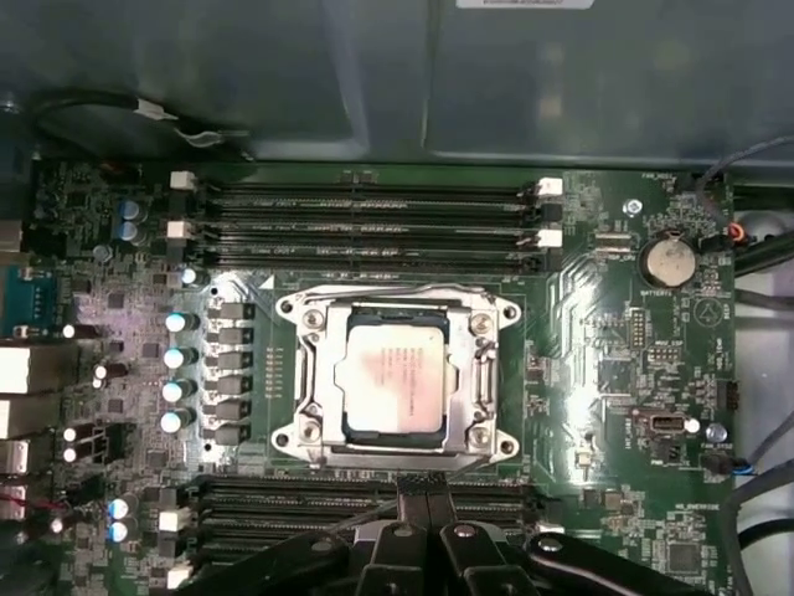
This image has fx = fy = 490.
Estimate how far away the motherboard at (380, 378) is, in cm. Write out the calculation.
Real span ≈ 28.3 cm
Edges: (60, 378), (732, 378)
Span in the image = 732 - 60 = 672 px
Distance = focal length × real span / span in the image = 490 × 28.3 / 672 = 20.6 cm
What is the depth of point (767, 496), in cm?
21.5
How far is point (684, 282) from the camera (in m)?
0.20
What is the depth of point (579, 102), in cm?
15.7
